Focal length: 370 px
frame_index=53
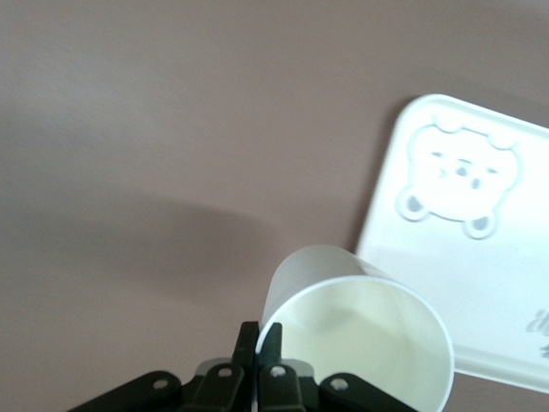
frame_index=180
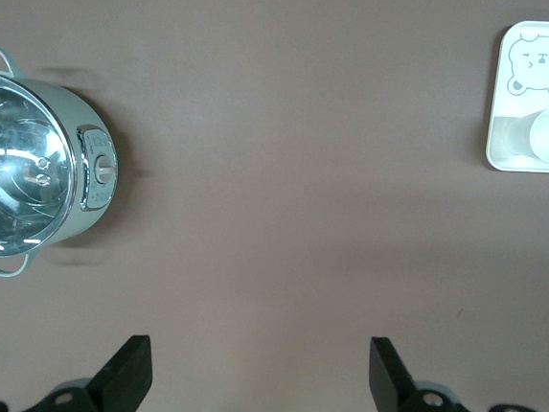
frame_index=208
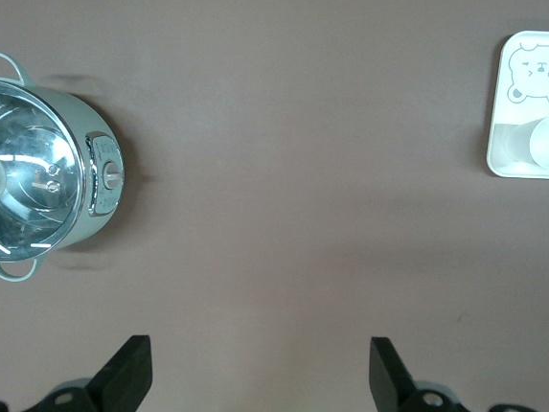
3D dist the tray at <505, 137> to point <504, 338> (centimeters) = 35
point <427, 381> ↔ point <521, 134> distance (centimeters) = 45
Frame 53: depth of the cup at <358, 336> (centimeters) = 21
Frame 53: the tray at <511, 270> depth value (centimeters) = 32
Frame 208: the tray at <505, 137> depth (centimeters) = 59
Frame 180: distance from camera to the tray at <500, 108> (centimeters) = 57
